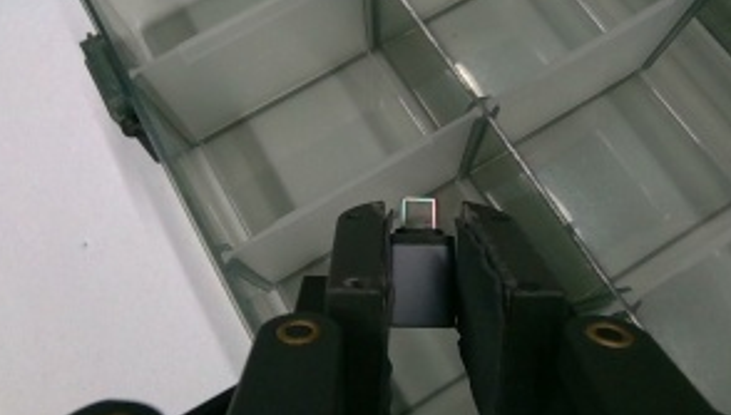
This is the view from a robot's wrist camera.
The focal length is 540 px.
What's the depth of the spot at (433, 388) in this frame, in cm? 13.9cm
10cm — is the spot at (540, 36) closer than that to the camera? no
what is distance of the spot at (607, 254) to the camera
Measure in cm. 14.6cm
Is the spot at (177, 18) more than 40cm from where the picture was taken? no
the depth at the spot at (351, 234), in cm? 8.9cm
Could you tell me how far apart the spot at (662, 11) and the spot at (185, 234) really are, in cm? 13.4cm
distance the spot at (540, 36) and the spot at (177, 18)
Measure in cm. 11.4cm
